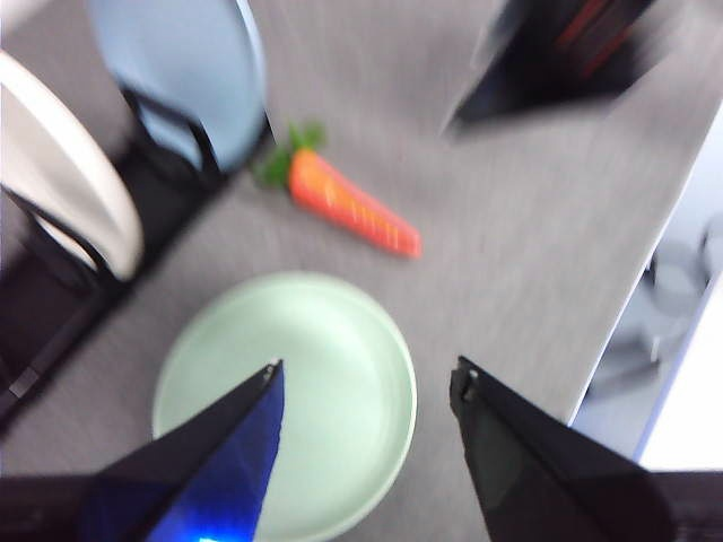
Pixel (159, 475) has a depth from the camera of 7.7 centimeters.
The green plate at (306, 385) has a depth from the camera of 40.2 centimeters.
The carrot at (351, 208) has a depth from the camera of 44.1 centimeters.
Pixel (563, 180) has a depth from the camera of 46.3 centimeters.
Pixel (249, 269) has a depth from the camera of 45.4 centimeters.
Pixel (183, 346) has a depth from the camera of 42.1 centimeters.
